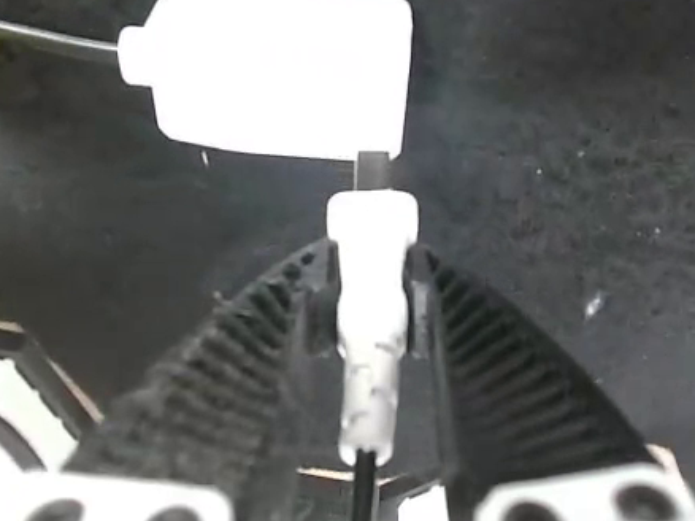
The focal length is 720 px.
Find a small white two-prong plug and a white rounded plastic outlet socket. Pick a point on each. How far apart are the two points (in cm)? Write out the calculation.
Small white two-prong plug: at (372, 324), depth ≈ 12.2 cm
White rounded plastic outlet socket: at (276, 69), depth ≈ 13.4 cm
Offset across the image ≈ 4.8 cm
Depth offset = 13.4 − 12.2 = 1.2 cm
Distance = √(offset across the image² + depth offset²) = √(4.8² + 1.2²) = 4.9 cm
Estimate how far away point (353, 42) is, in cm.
13.3
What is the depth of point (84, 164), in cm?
16.7
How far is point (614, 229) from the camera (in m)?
0.182
